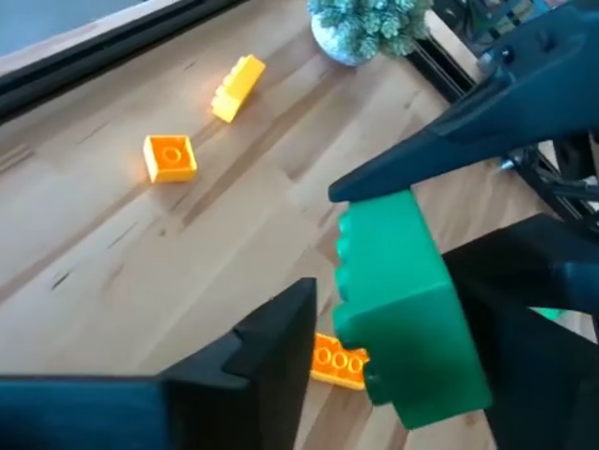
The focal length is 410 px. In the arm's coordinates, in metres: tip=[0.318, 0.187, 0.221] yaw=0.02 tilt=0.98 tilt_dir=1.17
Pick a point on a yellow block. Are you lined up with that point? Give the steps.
Yellow block: at (169, 154)
Spot straight below the gripper: (196, 397)
Error right in the picture ≈ -0.062 m
Error up in the picture ≈ 0.179 m
Picture right, in the arm's axes = (cos(yaw), sin(yaw)) = (cos(0.02), sin(0.02)) = (1.000, 0.020)
Picture up, in the arm's axes = (-sin(yaw), cos(yaw)) = (-0.020, 1.000)
Move = error right × picture right + error up × picture up = -0.062 × (1.000, 0.020) + 0.179 × (-0.020, 1.000) = (-0.066, 0.178) m
New position = tip + move = (0.318, 0.187) + (-0.066, 0.178) = (0.252, 0.365) m
Distance to move = √((-0.066)² + 0.178²) = 0.190 m
Lined up (within 0.02 m)? 0.190 ≥ 0.02, so no
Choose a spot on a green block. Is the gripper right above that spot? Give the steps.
Green block: at (398, 318)
Spot straight below the gripper: (196, 397)
Error right in the picture ≈ -0.014 m, after correcting for the viewing angle (in raw pixels, the point is right of the landing spot)
Error up in the picture ≈ -0.013 m, after correcting for the viewing angle (in raw pixels, the point is above the landing spot)
Picture right, in the arm's axes = (cos(yaw), sin(yaw)) = (cos(0.02), sin(0.02)) = (1.000, 0.020)
Picture up, in the arm's axes = (-sin(yaw), cos(yaw)) = (-0.020, 1.000)
Move = error right × picture right + error up × picture up = -0.014 × (1.000, 0.020) + (-0.013) × (-0.020, 1.000) = (-0.014, -0.013) m
New position = tip + move = (0.318, 0.187) + (-0.014, -0.013) = (0.304, 0.174) m
Distance to move = √((-0.014)² + (-0.013)²) = 0.019 m
Lined up (within 0.02 m)? 0.019 < 0.02, so yes
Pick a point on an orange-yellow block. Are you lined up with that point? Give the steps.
Orange-yellow block: at (241, 80)
Spot straight below the gripper: (196, 397)
Error right in the picture ≈ -0.020 m, after correcting for the viewing angle (in raw pixels, the point is right of the landing spot)
Error up in the picture ≈ 0.280 m
Picture right, in the arm's axes = (cos(yaw), sin(yaw)) = (cos(0.02), sin(0.02)) = (1.000, 0.020)
Picture up, in the arm's axes = (-sin(yaw), cos(yaw)) = (-0.020, 1.000)
Move = error right × picture right + error up × picture up = -0.020 × (1.000, 0.020) + 0.280 × (-0.020, 1.000) = (-0.026, 0.280) m
New position = tip + move = (0.318, 0.187) + (-0.026, 0.280) = (0.292, 0.467) m
Distance to move = √((-0.026)² + 0.280²) = 0.281 m
Lined up (within 0.02 m)? 0.281 ≥ 0.02, so no
